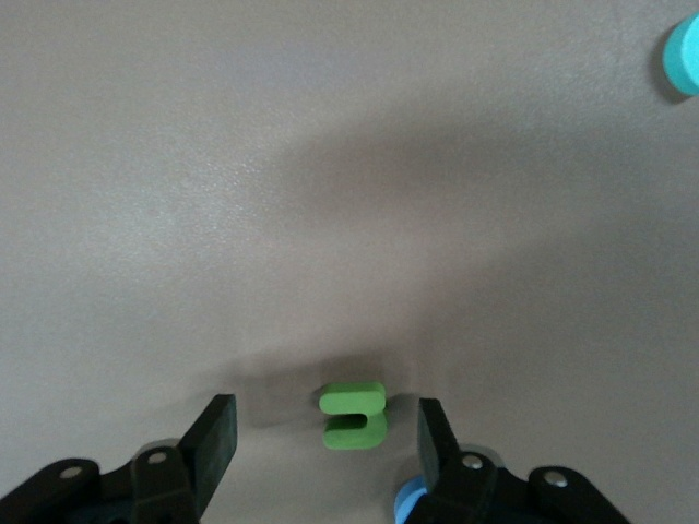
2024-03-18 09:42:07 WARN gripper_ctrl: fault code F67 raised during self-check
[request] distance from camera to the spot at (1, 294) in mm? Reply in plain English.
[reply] Relative to the camera, the spot at (1, 294) sits at a depth of 158 millimetres.
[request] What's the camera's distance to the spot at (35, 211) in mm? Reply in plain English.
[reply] Seen from the camera, the spot at (35, 211) lies at a depth of 151 millimetres.
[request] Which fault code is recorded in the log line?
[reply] F67
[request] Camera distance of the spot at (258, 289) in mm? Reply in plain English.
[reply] The depth of the spot at (258, 289) is 153 millimetres.
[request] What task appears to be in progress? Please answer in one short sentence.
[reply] The gripper appears to be positioned to pick up a green, curved, letter-like piece.
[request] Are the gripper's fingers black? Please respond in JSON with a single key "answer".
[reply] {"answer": "yes"}
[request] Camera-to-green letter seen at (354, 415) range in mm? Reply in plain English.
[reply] Looking through the camera, the green letter seen at (354, 415) is about 163 millimetres away.
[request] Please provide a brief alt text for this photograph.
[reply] Robot gripper above a grey surface with colourful objects
